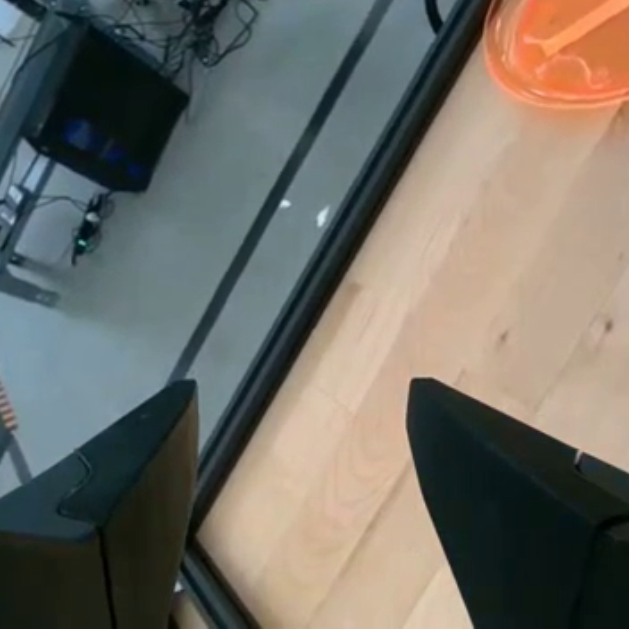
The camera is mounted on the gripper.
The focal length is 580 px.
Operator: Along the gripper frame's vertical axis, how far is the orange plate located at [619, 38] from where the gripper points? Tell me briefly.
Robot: 9.1 cm up in the tool frame.
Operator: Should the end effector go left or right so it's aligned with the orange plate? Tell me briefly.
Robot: It's right for the orange plate.
